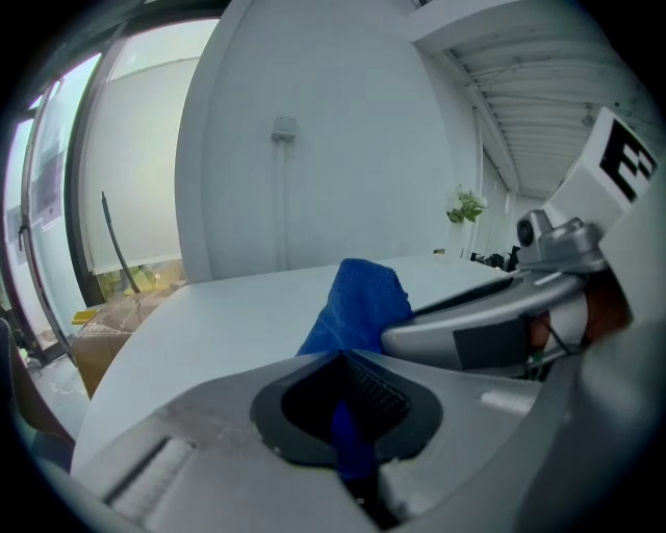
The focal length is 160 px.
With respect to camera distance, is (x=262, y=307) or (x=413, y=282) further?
(x=413, y=282)

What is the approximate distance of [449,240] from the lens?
0.573 m

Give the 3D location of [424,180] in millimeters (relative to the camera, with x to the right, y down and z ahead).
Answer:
(538, -547, 816)

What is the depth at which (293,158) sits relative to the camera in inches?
19.57

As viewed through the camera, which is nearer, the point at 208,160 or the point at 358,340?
the point at 358,340

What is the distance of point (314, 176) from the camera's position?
0.552 meters

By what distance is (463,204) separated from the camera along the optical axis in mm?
449

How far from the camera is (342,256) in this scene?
2.343ft

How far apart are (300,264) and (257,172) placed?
38.2 centimetres

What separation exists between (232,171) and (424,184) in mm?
995

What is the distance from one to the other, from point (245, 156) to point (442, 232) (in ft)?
4.262

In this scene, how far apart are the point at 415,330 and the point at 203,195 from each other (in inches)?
25.02

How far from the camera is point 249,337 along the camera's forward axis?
203 mm

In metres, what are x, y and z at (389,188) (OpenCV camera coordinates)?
(0.270, -0.409, 0.722)

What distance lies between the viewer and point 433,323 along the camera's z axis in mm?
62

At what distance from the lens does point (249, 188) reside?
18.19 inches

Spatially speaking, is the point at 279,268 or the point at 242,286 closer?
the point at 242,286

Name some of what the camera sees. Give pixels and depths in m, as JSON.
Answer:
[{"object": "blue cloth", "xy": [359, 302], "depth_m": 0.111}, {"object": "white wall", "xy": [312, 135], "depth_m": 0.493}]
